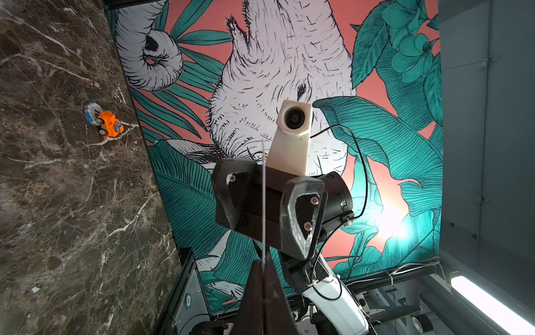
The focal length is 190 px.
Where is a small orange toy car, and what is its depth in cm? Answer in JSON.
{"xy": [112, 128], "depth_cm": 36.7}
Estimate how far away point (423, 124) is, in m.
0.651
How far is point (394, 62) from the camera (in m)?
0.605
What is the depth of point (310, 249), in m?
0.180
